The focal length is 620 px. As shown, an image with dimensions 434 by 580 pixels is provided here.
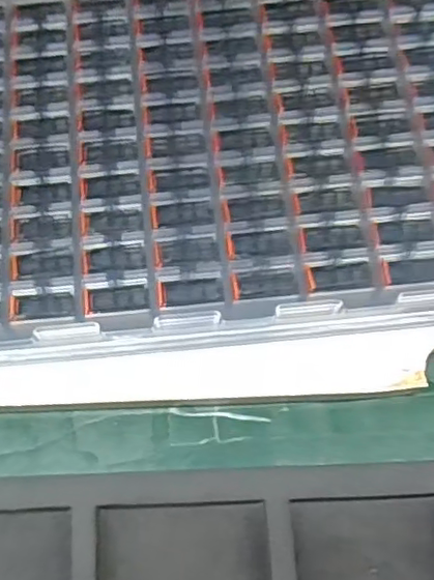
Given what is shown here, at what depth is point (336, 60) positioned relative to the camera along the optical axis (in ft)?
1.563

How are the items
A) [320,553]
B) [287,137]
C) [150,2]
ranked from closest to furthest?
1. [320,553]
2. [287,137]
3. [150,2]

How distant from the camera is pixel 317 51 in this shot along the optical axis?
18.93 inches

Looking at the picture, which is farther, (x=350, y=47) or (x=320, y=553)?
(x=350, y=47)

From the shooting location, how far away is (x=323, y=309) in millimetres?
393

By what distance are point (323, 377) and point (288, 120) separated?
0.591ft

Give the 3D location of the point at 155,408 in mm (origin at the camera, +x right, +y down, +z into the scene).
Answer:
(-42, 81, 412)

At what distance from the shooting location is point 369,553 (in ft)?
1.188

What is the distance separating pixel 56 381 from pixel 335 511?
0.662 ft

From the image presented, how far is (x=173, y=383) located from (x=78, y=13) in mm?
291

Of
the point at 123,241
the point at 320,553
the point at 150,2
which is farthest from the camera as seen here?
the point at 150,2

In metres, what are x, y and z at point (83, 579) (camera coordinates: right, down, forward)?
(-0.076, 0.165, 0.334)

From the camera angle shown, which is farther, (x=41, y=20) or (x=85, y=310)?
(x=41, y=20)

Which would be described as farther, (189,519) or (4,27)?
(4,27)

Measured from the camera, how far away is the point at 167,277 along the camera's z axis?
1.301ft

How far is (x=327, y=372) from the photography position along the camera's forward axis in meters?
0.421

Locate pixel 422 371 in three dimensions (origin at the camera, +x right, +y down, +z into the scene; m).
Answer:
(0.130, 0.053, 0.405)

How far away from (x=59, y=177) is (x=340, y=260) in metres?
0.196

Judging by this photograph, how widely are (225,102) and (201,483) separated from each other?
0.265 metres

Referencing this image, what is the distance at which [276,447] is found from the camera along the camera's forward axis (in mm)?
400

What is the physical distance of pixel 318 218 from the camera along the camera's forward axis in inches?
16.57

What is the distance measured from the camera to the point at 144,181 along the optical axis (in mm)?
429

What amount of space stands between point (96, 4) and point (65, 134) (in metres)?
0.120
